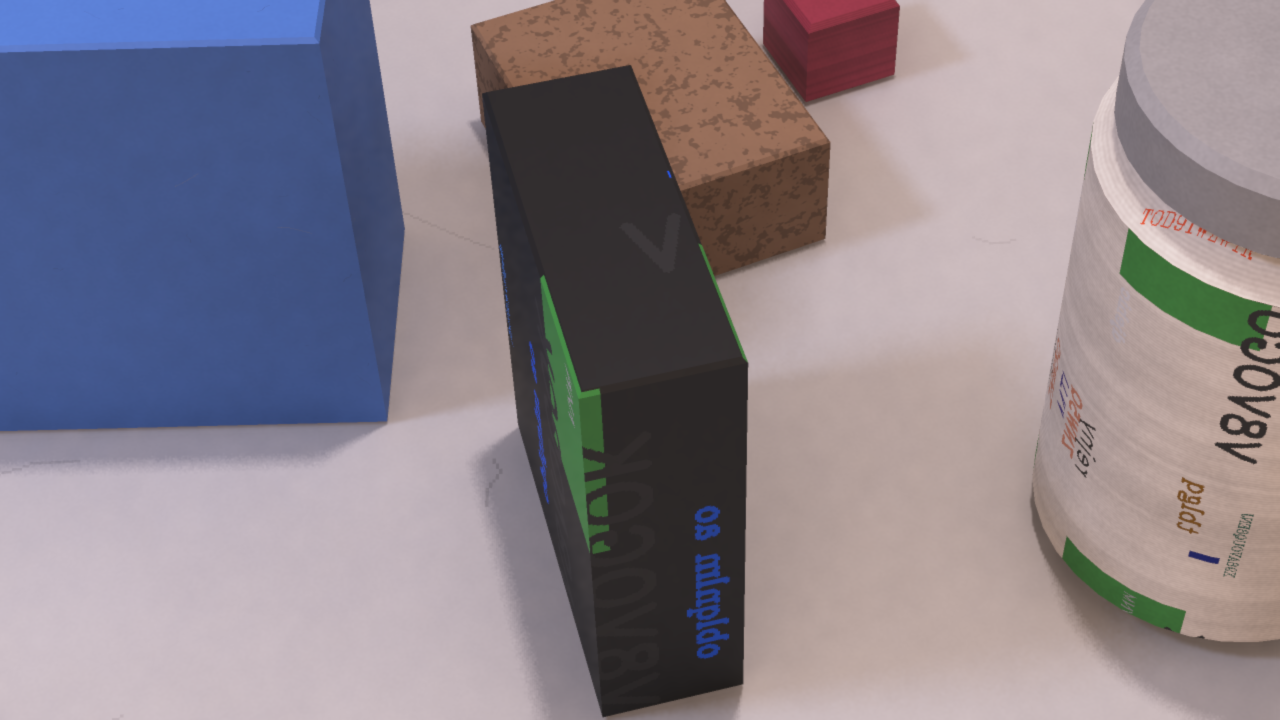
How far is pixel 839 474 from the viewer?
409 mm

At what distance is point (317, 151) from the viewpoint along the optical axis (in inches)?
14.41

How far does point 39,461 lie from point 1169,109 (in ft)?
0.748

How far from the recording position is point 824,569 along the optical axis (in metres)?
0.394

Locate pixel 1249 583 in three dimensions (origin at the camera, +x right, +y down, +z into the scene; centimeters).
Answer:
(10.3, 3.8, 36.1)

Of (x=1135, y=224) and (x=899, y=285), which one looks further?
(x=899, y=285)

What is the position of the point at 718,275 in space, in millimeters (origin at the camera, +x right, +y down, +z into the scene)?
(16, -18, 445)

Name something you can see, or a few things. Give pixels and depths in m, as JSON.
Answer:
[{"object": "box", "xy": [623, 386], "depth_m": 0.310}]

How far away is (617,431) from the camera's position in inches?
12.48

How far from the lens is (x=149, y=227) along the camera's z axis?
14.93 inches

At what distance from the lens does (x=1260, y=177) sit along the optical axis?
11.91 inches

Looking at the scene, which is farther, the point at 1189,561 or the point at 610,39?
the point at 610,39

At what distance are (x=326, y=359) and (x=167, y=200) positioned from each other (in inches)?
1.89

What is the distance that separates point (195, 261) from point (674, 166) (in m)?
0.098

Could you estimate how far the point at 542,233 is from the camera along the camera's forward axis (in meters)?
0.331

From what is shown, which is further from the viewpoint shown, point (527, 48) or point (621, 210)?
point (527, 48)

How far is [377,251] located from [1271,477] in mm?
172

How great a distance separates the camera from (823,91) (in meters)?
0.478
